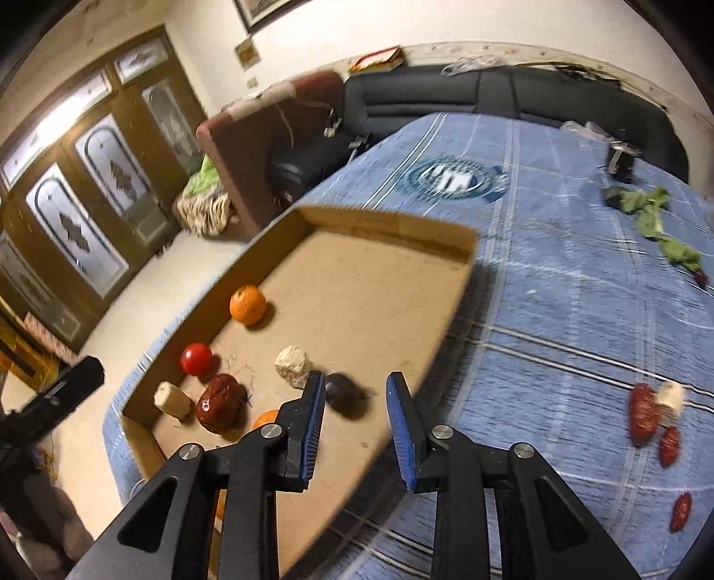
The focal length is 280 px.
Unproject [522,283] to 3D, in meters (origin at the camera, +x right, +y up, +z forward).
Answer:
(0.141, 0.020, 0.197)

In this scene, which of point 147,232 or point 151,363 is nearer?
point 151,363

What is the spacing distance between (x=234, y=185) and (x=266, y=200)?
225 millimetres

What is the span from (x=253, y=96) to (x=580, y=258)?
157.8 centimetres

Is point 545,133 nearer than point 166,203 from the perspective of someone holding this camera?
Yes

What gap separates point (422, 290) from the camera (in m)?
0.219

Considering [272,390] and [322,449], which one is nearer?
[322,449]

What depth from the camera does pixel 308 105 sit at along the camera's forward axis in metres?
1.265

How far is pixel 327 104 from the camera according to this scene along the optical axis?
1334mm

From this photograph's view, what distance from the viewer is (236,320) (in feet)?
0.767

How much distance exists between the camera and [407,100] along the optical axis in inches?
41.89

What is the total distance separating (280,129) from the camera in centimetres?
123.9

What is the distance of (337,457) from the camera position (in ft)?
0.505

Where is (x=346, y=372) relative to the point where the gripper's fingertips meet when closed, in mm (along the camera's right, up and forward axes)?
(-6, -9, 61)

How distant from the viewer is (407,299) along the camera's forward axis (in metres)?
0.217

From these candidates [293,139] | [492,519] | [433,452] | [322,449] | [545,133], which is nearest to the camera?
[433,452]

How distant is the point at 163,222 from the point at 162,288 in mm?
1117

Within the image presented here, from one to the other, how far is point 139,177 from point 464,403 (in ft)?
11.153

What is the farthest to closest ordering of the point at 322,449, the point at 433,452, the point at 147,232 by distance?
the point at 147,232
the point at 322,449
the point at 433,452

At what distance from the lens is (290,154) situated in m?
1.279

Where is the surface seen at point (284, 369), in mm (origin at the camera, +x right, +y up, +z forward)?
(-47, -42, 179)

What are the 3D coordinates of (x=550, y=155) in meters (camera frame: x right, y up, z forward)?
(0.328, 0.253, 0.313)

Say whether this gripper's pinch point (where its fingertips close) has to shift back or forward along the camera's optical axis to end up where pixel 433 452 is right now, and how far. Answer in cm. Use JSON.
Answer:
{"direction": "back", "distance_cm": 5.8}

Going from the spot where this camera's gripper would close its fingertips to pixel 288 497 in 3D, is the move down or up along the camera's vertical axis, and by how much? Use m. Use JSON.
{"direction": "down", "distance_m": 0.085}

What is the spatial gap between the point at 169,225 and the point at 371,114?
8.558ft

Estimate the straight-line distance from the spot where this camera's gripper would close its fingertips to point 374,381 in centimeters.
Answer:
5.5

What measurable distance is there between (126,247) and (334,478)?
3.338 m
